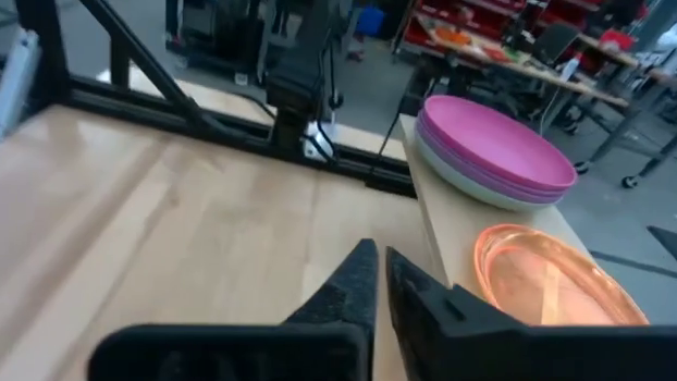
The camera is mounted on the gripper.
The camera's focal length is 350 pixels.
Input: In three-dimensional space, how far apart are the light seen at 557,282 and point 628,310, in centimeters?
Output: About 5.6 centimeters.
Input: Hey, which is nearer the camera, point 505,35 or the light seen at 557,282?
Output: Going with the light seen at 557,282.
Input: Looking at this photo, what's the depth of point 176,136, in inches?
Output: It's about 21.9 inches away.
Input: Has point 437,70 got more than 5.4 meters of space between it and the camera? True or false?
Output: False.
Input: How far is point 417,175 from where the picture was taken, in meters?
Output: It's 0.399 meters away.
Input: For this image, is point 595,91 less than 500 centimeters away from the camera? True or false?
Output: True.
